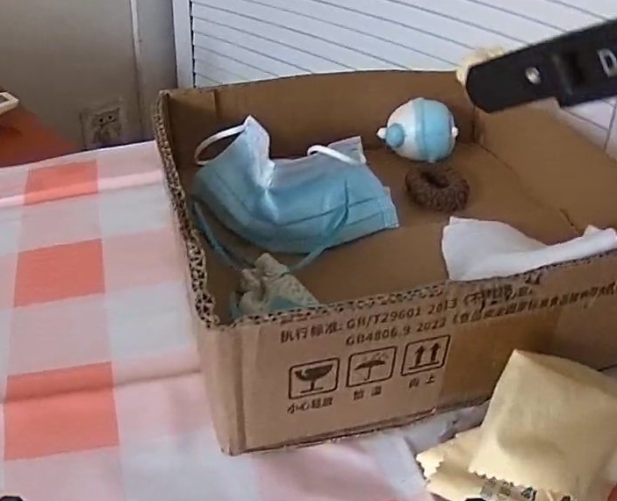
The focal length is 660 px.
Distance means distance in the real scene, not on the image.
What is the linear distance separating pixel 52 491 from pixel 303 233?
18.5 centimetres

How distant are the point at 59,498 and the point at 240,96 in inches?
11.55

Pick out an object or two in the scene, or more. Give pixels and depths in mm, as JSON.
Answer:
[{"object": "checked tablecloth", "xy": [77, 320], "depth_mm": 342}]

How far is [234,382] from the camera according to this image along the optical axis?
241 mm

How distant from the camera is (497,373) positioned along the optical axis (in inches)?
11.40

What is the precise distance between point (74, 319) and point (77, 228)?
0.09 metres

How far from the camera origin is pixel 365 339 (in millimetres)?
250

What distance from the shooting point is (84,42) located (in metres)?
0.99

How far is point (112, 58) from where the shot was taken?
3.414ft

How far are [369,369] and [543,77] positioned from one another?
142mm

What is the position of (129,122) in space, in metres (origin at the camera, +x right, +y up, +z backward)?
(-0.312, 0.234, -1.121)

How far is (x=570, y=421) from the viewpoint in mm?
246

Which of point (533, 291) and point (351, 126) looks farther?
point (351, 126)

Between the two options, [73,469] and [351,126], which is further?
[351,126]

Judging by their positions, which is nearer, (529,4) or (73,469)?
(73,469)

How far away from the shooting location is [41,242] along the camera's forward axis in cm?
40.1

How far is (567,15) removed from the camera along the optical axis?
548 mm

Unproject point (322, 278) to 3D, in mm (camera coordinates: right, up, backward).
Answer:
(7, -15, -344)
